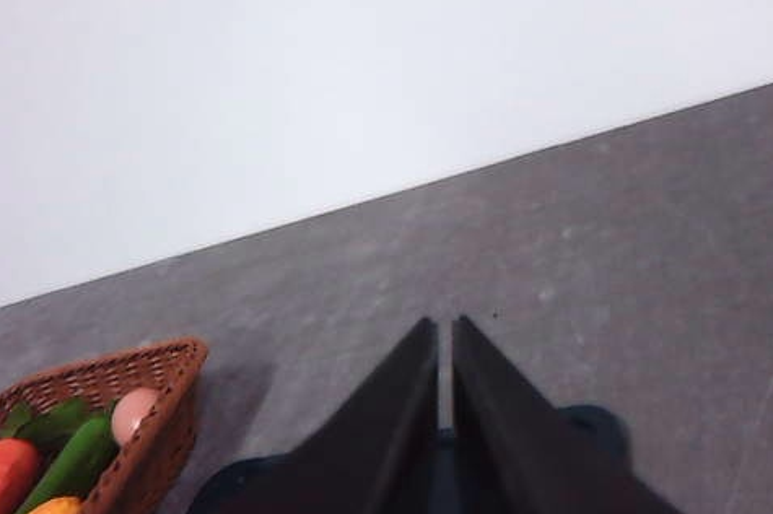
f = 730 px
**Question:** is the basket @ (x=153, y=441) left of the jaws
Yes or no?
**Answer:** yes

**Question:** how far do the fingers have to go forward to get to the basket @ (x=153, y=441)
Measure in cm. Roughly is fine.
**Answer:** 26 cm

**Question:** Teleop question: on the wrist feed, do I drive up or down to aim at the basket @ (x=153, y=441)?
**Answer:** down

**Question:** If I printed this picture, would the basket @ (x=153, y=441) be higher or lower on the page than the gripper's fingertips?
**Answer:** lower

